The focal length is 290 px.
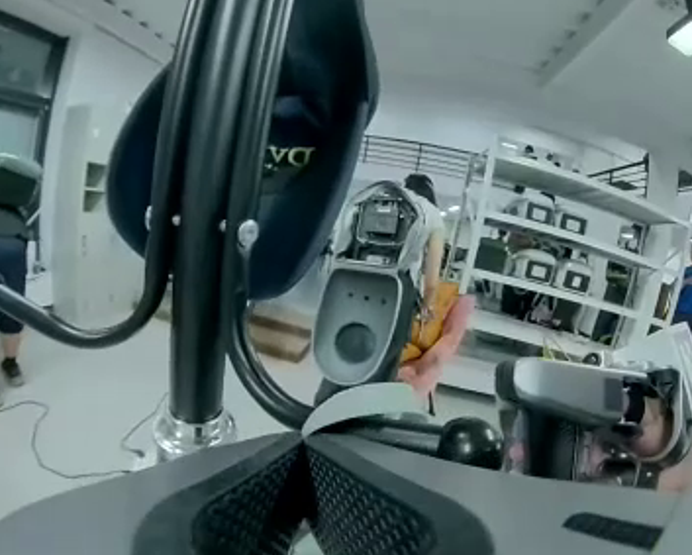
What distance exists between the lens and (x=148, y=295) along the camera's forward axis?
131 millimetres

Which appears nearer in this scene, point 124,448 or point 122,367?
point 124,448

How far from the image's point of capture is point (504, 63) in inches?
87.64

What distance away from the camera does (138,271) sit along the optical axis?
2527 millimetres

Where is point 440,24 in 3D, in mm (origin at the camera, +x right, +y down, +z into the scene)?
(806, -1989, 1941)

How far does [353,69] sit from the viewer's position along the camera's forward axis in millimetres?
151

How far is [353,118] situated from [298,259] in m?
0.087

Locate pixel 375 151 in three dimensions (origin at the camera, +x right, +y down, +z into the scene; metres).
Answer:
(0.869, -3.478, 7.964)

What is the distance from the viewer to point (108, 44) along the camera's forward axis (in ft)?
5.958

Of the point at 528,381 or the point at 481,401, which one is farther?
the point at 481,401

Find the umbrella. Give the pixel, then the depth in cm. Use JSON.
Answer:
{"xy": [312, 112], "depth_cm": 17.3}

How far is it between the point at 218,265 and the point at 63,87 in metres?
3.240

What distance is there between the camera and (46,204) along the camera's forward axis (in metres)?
1.795

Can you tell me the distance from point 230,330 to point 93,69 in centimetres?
333.0

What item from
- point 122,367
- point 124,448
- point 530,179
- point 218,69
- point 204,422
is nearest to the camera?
point 218,69

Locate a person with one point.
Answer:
(2, 263)

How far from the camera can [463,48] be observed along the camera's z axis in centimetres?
217.1

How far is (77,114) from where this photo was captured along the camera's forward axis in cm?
162.7
